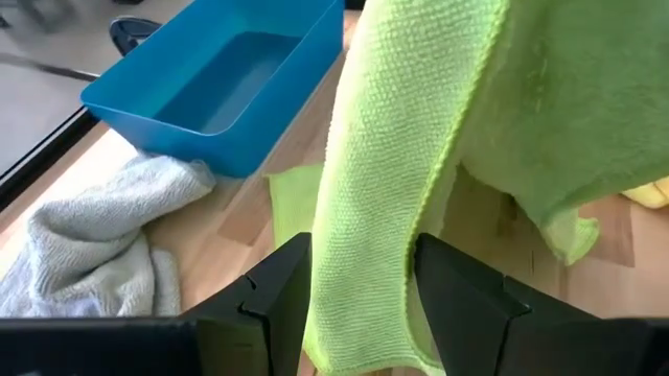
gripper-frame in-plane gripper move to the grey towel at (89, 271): left 193 mm, down 85 mm
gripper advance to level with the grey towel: 115 mm
